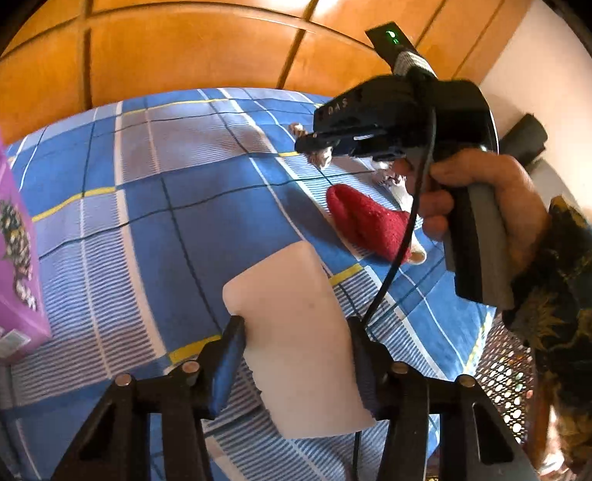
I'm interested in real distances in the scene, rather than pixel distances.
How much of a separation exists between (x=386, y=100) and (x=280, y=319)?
0.128 meters

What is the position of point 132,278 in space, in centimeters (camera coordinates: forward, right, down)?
(13.1, -11.0, 2.3)

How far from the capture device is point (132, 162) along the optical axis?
18.7 centimetres

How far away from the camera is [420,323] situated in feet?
0.615

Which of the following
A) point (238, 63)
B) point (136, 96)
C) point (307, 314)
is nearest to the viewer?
point (307, 314)

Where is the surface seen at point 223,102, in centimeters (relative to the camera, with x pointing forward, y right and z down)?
(30.8, -11.0, -21.3)

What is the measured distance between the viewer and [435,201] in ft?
0.405

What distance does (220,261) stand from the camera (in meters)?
0.164

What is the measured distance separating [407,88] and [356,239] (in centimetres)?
13.9

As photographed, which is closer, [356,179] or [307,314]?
[307,314]

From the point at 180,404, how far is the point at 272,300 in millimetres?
64

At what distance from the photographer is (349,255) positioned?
0.679ft

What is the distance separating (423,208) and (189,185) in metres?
0.188

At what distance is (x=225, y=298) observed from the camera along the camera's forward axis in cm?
11.7

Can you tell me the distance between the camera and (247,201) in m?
0.207

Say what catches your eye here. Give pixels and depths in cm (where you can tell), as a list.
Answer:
- wicker basket [500, 375]
- patterned sleeve [562, 297]
- red sock [368, 224]: 20.0 cm
- purple box [10, 259]
- blue plaid bedspread [161, 205]: 17.4 cm
- white foam block [292, 336]: 10.1 cm

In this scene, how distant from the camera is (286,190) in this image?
23.3cm

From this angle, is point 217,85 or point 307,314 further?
point 217,85
